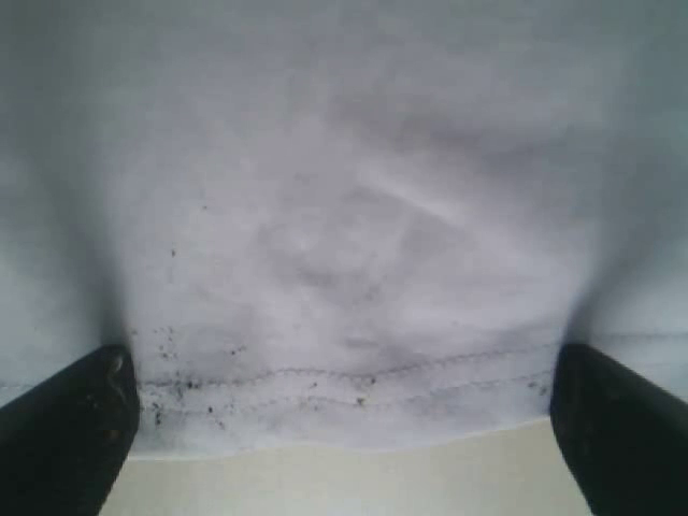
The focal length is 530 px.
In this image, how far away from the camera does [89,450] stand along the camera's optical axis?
10.0cm

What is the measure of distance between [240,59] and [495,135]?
52mm

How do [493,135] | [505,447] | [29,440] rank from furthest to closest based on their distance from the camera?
1. [505,447]
2. [493,135]
3. [29,440]

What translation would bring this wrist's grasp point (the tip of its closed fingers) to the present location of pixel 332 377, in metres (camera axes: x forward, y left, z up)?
(0.008, 0.004, 0.000)

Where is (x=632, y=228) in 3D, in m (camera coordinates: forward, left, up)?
(0.115, -0.062, 0.002)

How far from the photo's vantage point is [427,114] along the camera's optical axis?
0.105 m

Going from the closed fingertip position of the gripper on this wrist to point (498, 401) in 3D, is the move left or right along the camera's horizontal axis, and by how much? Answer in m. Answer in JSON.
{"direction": "right", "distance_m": 0.036}

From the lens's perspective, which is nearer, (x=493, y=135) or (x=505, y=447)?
(x=493, y=135)

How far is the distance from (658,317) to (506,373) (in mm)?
36

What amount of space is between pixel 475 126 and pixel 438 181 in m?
0.013

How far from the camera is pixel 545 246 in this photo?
0.114 m

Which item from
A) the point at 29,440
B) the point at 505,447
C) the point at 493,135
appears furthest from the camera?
the point at 505,447

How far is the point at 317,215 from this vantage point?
0.112 meters

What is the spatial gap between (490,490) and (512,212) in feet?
0.242

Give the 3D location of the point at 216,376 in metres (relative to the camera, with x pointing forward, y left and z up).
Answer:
(0.126, 0.030, -0.033)

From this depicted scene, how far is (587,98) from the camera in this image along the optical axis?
10.6 centimetres

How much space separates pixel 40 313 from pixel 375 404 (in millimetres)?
78

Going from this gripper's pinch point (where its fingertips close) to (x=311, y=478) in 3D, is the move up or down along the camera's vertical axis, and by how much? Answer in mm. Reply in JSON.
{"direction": "down", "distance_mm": 27}

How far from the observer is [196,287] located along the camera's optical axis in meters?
0.117

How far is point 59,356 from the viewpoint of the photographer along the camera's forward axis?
0.120 metres

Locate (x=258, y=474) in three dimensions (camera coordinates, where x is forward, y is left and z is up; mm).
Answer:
(133, 21, -59)

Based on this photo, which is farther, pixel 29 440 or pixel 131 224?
pixel 131 224

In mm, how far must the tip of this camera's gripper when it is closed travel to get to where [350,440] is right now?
18

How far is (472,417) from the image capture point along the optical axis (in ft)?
0.419

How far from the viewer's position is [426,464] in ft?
0.436

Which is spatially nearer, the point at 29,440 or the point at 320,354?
the point at 29,440

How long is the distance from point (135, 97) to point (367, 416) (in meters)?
0.088
